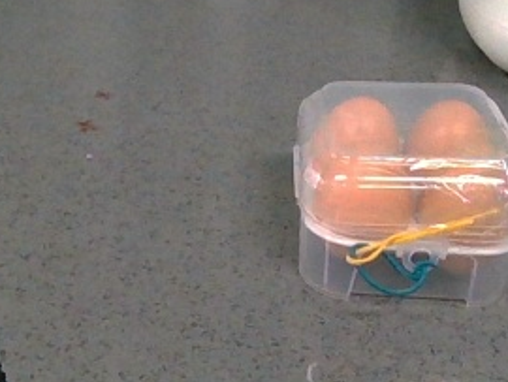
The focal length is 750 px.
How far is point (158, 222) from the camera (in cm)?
37.5
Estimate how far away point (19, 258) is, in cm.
34.4
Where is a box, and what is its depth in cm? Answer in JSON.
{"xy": [414, 172], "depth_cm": 30.6}
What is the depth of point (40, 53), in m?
0.562
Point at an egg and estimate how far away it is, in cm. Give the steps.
Location: (364, 196)
Endpoints: (311, 197), (414, 197)
Apparent size = 414 - 311 = 103 px
Real size ≈ 4.3 cm
Distance from the camera = focal length * real size / apparent size = 750 * 4.3 / 103 = 31.3 cm
